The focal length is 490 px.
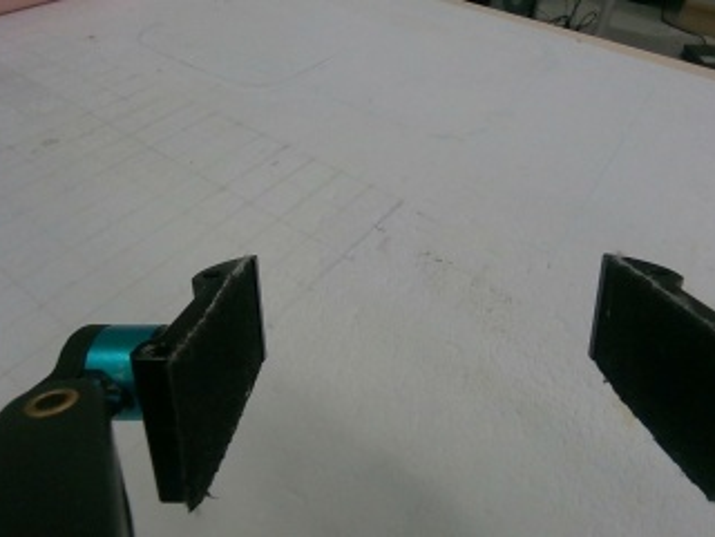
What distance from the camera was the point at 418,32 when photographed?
389 millimetres

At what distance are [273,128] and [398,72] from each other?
10.9 cm

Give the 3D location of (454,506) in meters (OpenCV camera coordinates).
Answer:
(0.030, 0.072, 0.145)

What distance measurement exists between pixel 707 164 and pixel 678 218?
0.206 ft

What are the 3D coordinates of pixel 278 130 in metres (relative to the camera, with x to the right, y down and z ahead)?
(-0.046, -0.080, 0.286)

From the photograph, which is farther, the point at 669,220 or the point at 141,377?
the point at 669,220

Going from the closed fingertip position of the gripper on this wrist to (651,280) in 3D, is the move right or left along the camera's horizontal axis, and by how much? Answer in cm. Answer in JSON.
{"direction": "right", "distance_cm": 3.8}

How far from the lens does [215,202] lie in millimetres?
241

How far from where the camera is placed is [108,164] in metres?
0.261

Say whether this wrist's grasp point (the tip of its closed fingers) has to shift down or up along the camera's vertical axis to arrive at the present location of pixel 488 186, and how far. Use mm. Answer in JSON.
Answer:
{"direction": "up", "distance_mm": 51}

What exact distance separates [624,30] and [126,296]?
2.382m

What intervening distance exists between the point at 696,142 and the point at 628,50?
0.130 meters

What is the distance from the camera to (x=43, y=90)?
314 millimetres

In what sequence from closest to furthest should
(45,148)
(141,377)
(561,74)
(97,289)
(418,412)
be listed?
(141,377), (418,412), (97,289), (45,148), (561,74)

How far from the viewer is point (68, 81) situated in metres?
0.324

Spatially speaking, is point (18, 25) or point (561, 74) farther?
point (18, 25)

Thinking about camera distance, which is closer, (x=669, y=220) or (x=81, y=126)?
(x=669, y=220)

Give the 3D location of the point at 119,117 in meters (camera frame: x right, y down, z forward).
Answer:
(-0.141, -0.090, 0.293)

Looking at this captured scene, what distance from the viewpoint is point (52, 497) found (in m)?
0.050

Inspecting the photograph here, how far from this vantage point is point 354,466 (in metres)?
0.153

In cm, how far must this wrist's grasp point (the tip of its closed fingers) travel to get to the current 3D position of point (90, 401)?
6.8

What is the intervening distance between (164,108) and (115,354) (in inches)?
10.41

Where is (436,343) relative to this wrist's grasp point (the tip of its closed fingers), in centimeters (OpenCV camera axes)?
(1.7, 2.0, 7.3)

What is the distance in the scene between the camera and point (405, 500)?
0.146 metres

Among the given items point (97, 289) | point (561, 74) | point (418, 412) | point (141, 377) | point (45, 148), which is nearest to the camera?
point (141, 377)

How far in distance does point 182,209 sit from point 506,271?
155 millimetres

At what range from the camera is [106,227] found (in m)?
0.228
